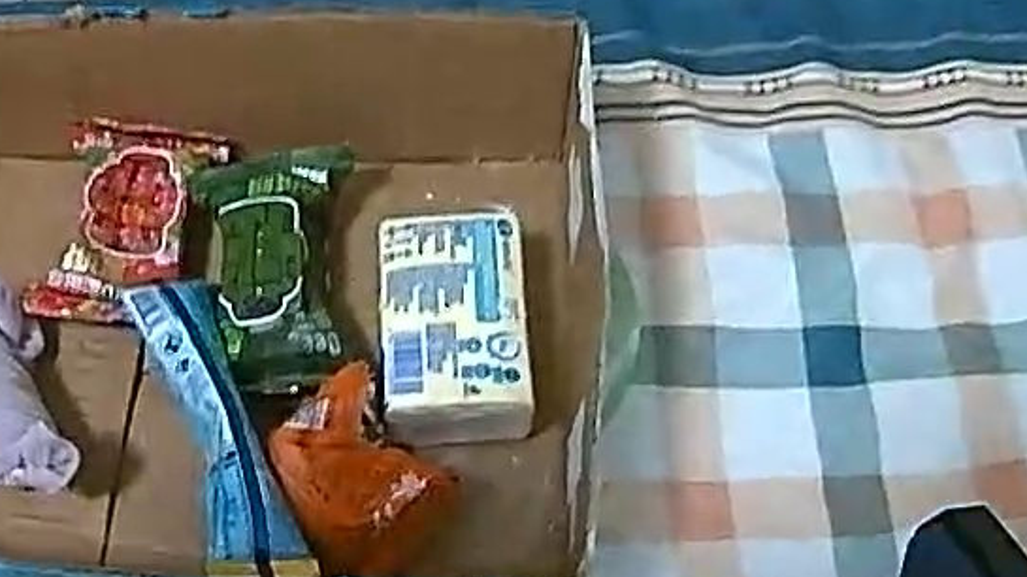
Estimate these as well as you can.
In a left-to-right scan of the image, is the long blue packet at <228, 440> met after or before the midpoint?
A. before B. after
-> A
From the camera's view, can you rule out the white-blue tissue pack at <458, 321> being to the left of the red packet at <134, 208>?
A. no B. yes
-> B
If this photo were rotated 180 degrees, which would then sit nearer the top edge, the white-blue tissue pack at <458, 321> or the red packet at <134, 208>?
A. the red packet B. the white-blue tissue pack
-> B
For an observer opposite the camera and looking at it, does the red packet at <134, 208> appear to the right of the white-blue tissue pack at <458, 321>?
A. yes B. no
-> A
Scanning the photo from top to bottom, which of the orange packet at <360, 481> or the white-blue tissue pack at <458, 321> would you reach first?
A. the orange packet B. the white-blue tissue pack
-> B
